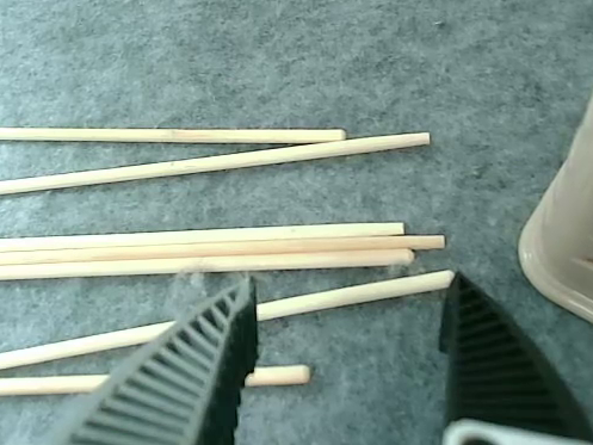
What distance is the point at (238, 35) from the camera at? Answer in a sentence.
Looking through the camera, the point at (238, 35) is about 245 millimeters away.

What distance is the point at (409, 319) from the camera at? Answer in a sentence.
Looking through the camera, the point at (409, 319) is about 172 millimeters away.

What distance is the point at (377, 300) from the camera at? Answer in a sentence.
Looking through the camera, the point at (377, 300) is about 176 millimeters away.

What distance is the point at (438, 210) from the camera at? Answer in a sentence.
Looking through the camera, the point at (438, 210) is about 187 millimeters away.

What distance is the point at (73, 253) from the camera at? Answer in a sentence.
Looking through the camera, the point at (73, 253) is about 204 millimeters away.

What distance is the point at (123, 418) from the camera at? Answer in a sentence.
Looking through the camera, the point at (123, 418) is about 88 millimeters away.

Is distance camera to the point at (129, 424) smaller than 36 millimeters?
no

